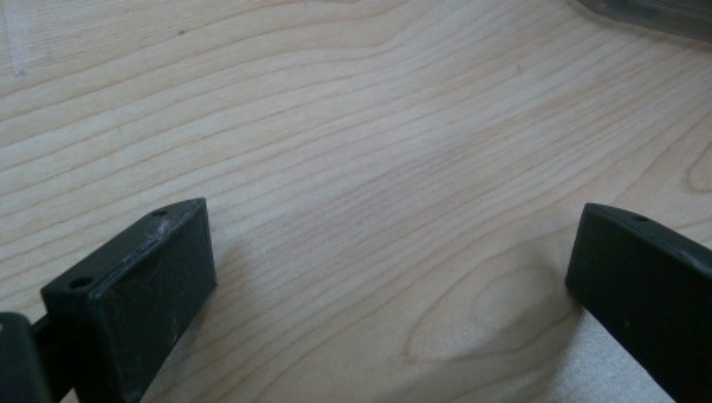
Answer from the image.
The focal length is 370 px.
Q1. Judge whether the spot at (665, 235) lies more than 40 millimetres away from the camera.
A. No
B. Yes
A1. B.

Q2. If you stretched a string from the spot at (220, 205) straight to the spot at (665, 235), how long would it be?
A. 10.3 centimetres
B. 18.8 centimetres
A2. A.

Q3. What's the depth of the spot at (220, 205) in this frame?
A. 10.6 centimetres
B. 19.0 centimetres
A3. A.

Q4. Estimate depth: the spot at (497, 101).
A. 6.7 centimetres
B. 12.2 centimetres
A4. B.

